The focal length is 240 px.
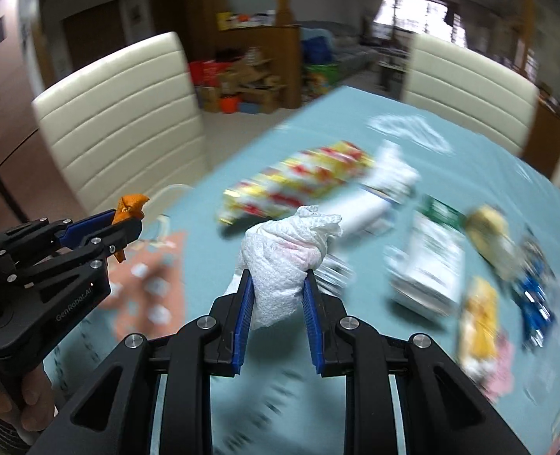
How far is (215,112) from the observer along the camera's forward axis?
2.231 metres

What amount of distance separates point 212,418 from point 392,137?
438 millimetres

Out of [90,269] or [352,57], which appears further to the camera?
[352,57]

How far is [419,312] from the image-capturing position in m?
0.167

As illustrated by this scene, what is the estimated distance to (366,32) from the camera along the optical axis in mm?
3880

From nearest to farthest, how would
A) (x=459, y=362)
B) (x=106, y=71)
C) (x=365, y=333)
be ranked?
(x=365, y=333), (x=459, y=362), (x=106, y=71)

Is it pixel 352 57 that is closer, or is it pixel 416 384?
pixel 416 384

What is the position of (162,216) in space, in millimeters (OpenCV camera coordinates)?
(-137, -12, 258)

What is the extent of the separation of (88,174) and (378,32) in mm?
6065

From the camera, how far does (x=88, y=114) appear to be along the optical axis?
1.155 ft

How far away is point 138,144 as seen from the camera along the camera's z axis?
0.492 m

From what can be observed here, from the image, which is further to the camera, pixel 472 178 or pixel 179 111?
pixel 179 111

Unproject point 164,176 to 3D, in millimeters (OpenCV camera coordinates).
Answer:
(-319, -139, 597)

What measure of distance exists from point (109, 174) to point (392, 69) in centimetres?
325.7

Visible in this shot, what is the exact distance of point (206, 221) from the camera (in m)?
0.250

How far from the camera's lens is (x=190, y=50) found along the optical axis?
6.871ft

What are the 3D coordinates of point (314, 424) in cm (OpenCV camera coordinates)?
(2.4, 13.9, 12.5)

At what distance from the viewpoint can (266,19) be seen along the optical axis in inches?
65.79

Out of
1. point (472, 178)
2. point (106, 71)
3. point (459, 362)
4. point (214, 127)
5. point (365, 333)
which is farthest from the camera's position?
point (214, 127)

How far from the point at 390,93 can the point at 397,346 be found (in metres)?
3.304

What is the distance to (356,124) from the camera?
38.1 cm

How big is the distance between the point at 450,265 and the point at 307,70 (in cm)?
259.3

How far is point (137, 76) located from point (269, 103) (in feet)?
6.060
